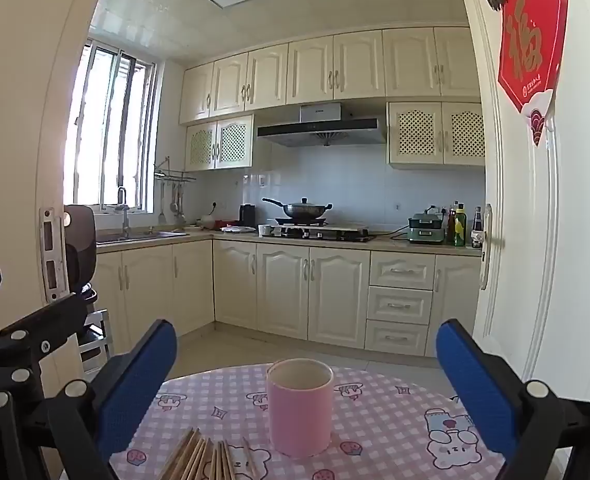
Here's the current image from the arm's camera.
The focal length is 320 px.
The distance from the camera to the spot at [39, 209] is 0.36 meters.
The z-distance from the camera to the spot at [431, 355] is 1.82 meters.
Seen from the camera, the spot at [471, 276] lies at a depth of 1.69 meters.
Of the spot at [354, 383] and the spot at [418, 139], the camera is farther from the spot at [418, 139].
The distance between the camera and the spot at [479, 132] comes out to 1.80 meters.
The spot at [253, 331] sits 2.37 meters from the camera.
